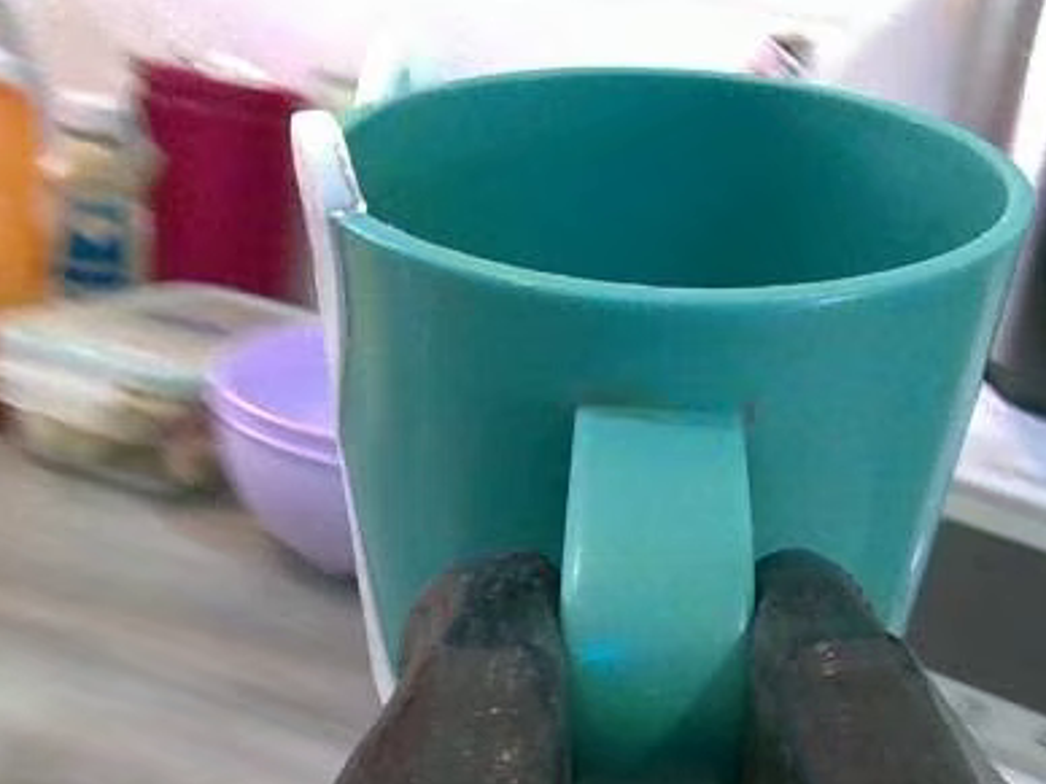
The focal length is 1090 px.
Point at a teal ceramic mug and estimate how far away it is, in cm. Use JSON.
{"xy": [664, 319], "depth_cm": 9.1}
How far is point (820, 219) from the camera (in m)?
0.151
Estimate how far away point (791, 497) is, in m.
0.107
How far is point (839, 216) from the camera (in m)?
0.149
